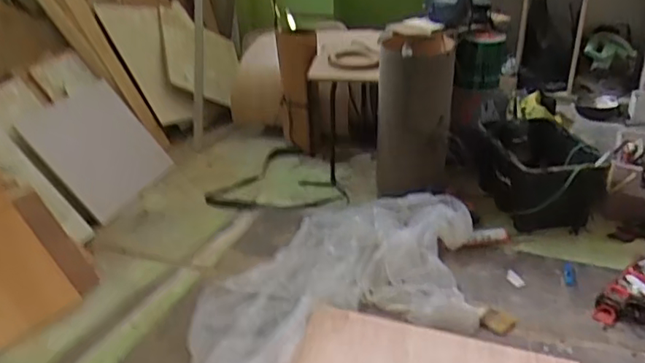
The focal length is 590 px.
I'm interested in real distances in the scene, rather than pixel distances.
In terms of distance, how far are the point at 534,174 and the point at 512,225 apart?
0.575 ft

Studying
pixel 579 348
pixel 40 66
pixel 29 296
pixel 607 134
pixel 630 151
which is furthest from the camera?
pixel 607 134

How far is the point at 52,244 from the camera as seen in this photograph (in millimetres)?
1688

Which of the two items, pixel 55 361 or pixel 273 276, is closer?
pixel 55 361

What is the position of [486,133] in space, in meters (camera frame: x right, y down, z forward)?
(0.560, -0.164, 1.986)

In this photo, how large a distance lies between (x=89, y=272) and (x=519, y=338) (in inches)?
47.42

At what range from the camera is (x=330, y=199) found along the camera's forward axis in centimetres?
214.8

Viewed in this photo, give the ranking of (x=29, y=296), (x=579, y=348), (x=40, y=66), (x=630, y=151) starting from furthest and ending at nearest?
(x=40, y=66)
(x=630, y=151)
(x=29, y=296)
(x=579, y=348)

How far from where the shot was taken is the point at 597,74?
2473 mm

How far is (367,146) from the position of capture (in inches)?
93.93

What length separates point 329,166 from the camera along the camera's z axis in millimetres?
2320

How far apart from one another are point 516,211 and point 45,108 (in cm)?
170.4

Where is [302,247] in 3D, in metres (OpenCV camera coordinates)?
(-0.059, 0.199, 1.789)

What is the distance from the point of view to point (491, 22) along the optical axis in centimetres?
194.3

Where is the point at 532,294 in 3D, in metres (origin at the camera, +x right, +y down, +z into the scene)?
(0.586, 0.315, 1.615)

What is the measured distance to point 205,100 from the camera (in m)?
2.85

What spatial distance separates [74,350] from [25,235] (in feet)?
1.16

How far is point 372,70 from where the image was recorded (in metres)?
2.09

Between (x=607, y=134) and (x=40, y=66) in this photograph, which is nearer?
(x=40, y=66)

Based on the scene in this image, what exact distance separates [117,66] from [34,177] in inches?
30.08

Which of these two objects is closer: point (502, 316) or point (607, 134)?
point (502, 316)

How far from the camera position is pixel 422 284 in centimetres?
163.8

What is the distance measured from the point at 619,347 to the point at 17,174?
1810 millimetres
